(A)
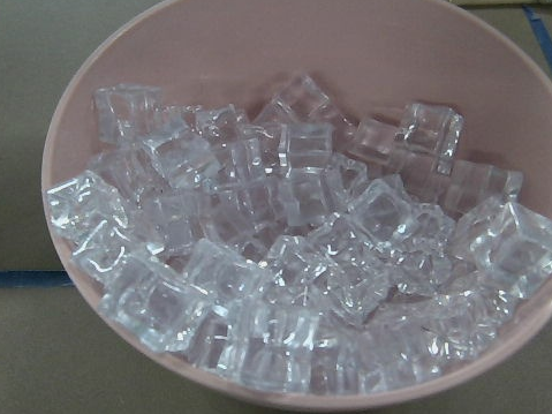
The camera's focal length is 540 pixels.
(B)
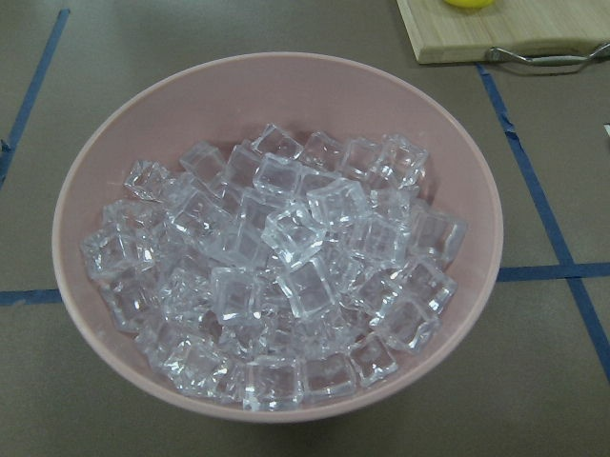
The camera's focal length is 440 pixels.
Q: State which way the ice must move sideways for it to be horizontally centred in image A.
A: right
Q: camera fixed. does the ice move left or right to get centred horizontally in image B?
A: right
